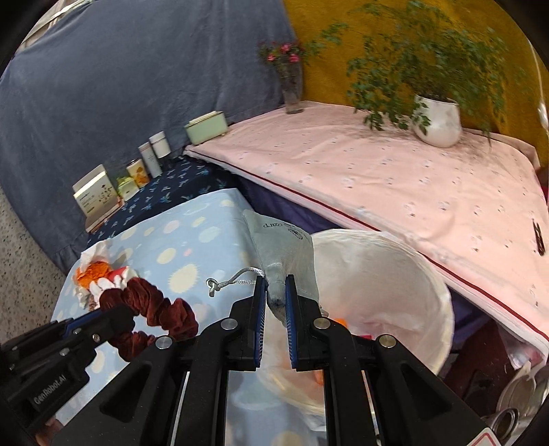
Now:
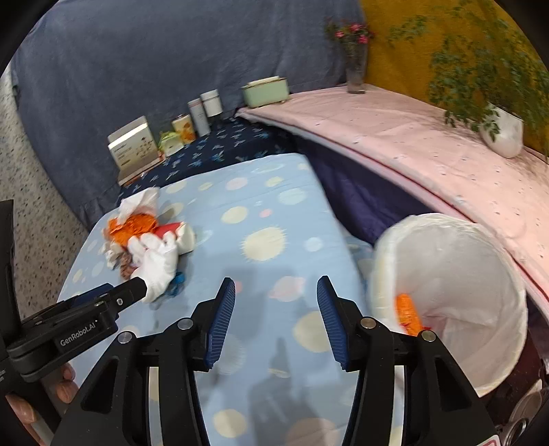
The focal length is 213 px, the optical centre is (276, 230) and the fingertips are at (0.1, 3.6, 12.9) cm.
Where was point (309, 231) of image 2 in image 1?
[217, 264]
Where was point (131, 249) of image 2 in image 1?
[92, 292]
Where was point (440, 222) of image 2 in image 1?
[337, 237]
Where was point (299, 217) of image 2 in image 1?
[211, 253]
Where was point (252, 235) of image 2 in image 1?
[176, 272]
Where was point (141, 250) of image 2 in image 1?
[99, 292]
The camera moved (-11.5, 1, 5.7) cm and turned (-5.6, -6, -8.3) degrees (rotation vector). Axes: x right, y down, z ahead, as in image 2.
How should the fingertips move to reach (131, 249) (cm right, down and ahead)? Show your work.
Match in image 1: (92, 292)
Lens distortion: too large to triangulate
Depth: about 26.7 cm
Right of the camera: about -21.9 cm
Down from the camera: about 2.9 cm
From the fingertips = (right, down, depth) - fingertips = (-21.9, 2.9, 26.7) - (0.1, 3.6, 12.9) = (-22.0, -0.7, 13.8) cm
Between the fingers? no
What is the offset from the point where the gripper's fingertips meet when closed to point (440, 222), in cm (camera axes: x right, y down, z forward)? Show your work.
Match in image 1: (337, 237)
Lens distortion: too large to triangulate
Depth: about 23.9 cm
Right of the camera: about 23.6 cm
Down from the camera: about -1.3 cm
From the fingertips = (right, down, depth) - fingertips = (23.6, -1.3, 23.9) - (0.1, 3.6, 12.9) = (23.5, -4.9, 11.0) cm
Between the fingers? no
